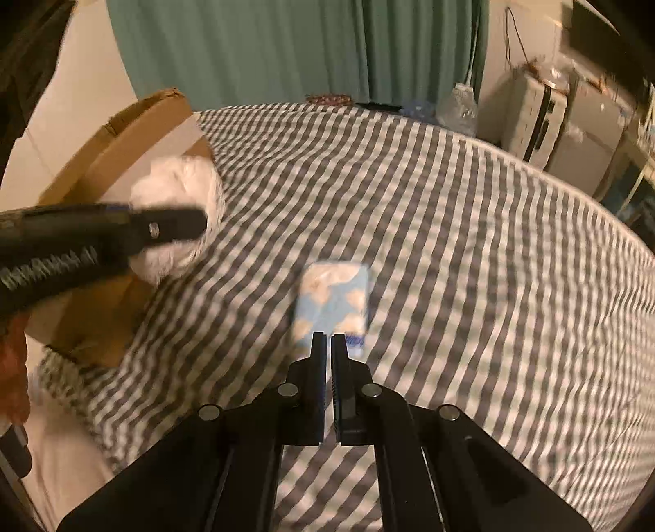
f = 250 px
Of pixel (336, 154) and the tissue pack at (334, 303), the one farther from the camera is pixel (336, 154).
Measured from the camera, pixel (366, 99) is 158 cm away.
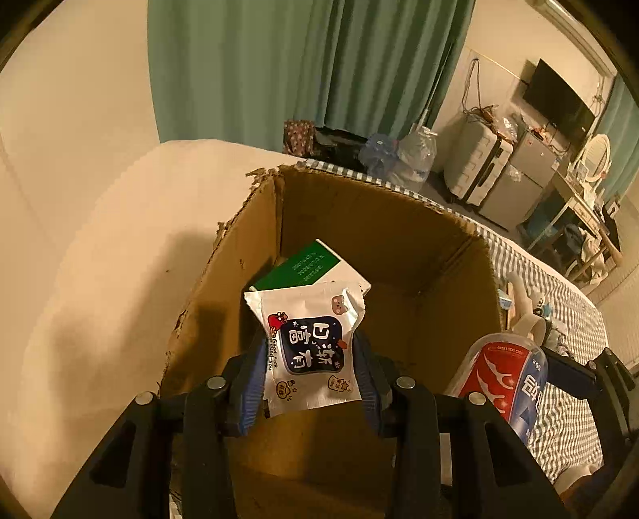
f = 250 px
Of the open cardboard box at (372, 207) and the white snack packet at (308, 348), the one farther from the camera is the open cardboard box.
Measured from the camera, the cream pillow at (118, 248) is 27 cm away.
